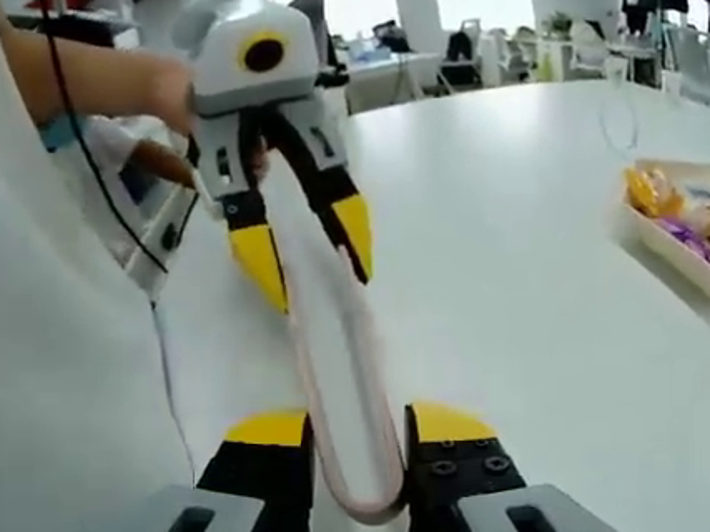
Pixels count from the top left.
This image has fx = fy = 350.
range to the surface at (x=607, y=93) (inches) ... 24.3
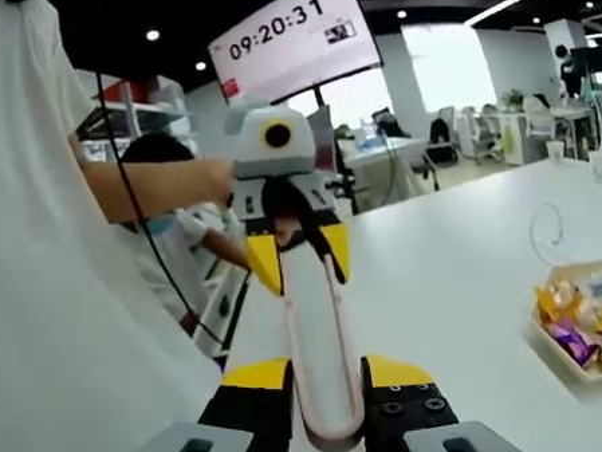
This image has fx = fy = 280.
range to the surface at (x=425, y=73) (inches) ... 167.3
